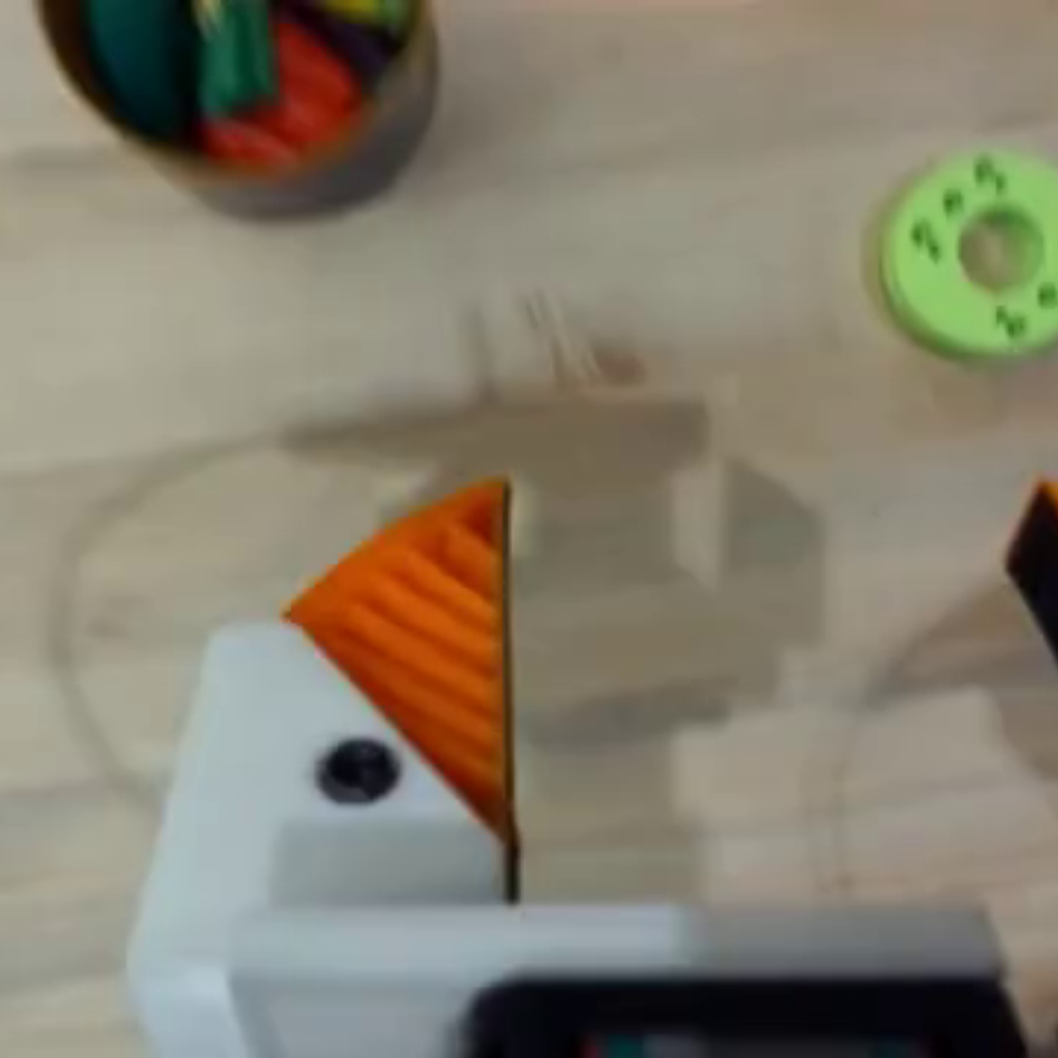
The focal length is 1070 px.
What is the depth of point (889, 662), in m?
0.478
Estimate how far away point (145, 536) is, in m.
0.478
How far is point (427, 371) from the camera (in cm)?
49.2
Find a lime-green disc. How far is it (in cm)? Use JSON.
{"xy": [994, 195], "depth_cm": 48.3}
